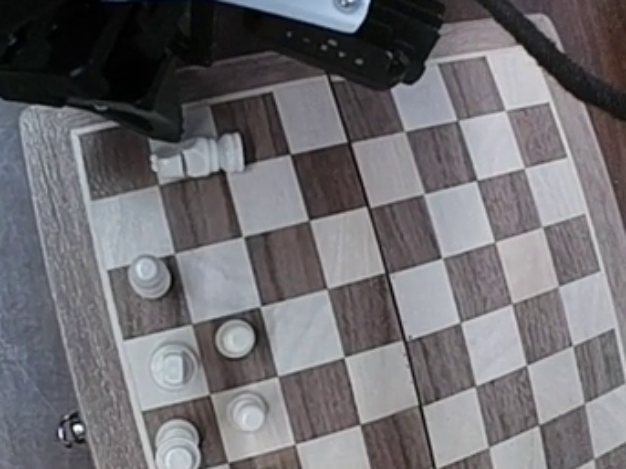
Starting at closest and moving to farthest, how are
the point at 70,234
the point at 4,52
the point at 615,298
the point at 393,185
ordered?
the point at 4,52
the point at 70,234
the point at 393,185
the point at 615,298

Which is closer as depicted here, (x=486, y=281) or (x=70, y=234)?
(x=70, y=234)

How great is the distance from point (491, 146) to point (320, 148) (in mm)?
88

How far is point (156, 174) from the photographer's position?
10.19 inches

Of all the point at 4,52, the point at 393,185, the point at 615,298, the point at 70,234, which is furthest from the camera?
the point at 615,298

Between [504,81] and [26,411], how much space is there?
28.4cm

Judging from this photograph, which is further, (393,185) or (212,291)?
(393,185)

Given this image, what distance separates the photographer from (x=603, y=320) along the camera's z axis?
0.299 metres

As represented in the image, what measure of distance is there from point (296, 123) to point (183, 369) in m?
0.119

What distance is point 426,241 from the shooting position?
0.281m

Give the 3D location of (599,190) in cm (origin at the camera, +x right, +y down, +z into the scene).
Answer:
(15.5, -2.3, 31.1)

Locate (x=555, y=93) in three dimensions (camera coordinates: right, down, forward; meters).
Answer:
(0.133, -0.074, 0.314)

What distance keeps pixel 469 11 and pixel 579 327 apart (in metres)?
0.184

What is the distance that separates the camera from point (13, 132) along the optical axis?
0.271 metres

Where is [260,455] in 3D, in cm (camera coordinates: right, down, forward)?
(-2.1, 9.3, 25.0)

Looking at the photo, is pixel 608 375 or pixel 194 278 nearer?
pixel 194 278

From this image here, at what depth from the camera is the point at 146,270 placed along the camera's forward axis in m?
0.243

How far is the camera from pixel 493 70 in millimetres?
306

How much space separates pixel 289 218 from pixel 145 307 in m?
0.072

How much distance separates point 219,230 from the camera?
0.857 ft

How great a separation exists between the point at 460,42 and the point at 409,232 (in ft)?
0.344

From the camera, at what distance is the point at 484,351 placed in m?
0.280

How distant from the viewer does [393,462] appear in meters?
0.262
